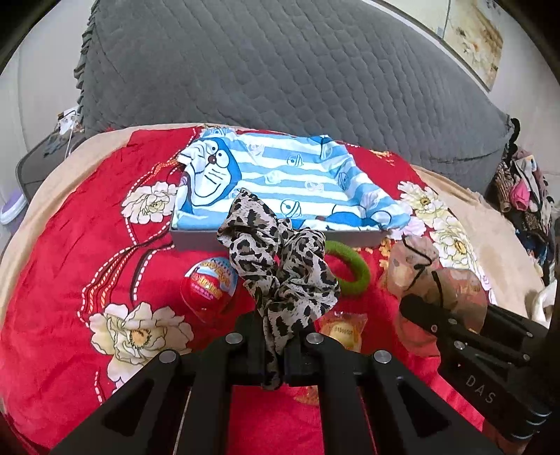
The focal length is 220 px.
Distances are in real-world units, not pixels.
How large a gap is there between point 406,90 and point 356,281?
2.413ft

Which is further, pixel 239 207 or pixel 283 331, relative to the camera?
pixel 239 207

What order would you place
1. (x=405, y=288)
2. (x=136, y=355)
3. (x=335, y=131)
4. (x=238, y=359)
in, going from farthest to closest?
1. (x=335, y=131)
2. (x=136, y=355)
3. (x=405, y=288)
4. (x=238, y=359)

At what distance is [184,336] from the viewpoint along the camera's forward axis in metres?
0.183

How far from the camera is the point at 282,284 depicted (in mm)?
97

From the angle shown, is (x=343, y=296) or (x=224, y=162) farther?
(x=224, y=162)

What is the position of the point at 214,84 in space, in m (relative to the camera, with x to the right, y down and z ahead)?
(-0.178, -0.444, 0.482)

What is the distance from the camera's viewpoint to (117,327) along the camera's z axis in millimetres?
168

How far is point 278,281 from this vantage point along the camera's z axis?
98 millimetres

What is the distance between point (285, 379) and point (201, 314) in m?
0.158

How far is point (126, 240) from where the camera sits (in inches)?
9.01

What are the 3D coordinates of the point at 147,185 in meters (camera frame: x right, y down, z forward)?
(-0.210, -0.087, 0.297)

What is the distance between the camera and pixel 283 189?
14.28 inches

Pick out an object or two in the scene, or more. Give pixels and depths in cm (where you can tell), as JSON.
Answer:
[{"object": "blue-and-white striped cartoon-cat cloth", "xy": [280, 178], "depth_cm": 38.5}, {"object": "grey quilted headboard cushion", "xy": [280, 70], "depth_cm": 48.2}, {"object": "small yellow wrapped sweet", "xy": [341, 332], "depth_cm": 18.6}, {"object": "red-and-blue plastic toy egg", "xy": [208, 288], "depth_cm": 19.8}, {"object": "green fabric hair ring", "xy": [352, 269]}, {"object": "leopard-print fabric scrunchie", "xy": [280, 259], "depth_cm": 10.8}]

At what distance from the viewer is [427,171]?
0.688 m

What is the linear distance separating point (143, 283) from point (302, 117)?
2.016 ft

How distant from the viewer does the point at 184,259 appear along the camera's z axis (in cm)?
24.1

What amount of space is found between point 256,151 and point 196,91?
1.083 feet
